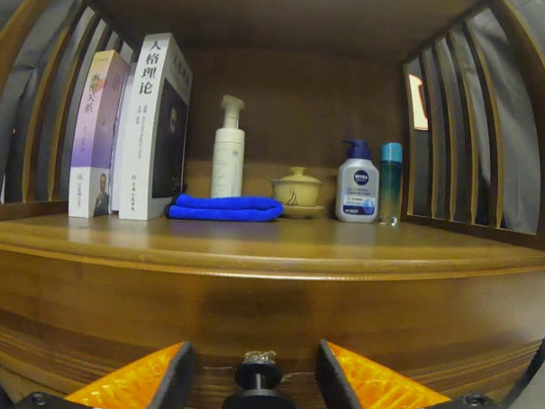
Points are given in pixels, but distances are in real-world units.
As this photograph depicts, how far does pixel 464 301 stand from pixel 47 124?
465 millimetres

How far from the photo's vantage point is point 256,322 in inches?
5.72

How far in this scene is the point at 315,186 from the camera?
0.425 m

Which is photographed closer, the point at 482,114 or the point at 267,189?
the point at 482,114

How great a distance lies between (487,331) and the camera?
157mm

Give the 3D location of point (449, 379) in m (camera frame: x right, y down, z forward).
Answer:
(0.138, 0.147, 0.154)

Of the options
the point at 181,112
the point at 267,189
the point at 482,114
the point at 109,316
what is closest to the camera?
the point at 109,316

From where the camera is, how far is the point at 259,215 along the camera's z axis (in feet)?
1.153

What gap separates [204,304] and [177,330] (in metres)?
0.025

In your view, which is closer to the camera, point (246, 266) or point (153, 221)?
point (246, 266)

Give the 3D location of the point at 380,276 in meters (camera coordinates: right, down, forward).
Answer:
(0.061, 0.045, 0.153)

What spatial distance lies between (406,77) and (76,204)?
60.3 cm

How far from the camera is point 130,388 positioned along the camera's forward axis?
3.26 inches

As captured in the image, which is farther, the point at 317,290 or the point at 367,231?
the point at 367,231

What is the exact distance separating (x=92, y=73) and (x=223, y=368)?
379 millimetres

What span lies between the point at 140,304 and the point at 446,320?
0.189 metres

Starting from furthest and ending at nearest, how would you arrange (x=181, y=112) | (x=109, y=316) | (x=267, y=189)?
1. (x=267, y=189)
2. (x=181, y=112)
3. (x=109, y=316)

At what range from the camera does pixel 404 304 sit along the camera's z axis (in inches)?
5.99

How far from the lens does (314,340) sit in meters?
0.147

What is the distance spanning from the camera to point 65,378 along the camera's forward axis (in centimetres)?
13.4

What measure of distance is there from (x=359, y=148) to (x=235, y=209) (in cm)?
21.6

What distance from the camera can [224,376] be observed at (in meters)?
0.141

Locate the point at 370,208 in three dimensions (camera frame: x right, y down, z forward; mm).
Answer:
(146, 5, 422)
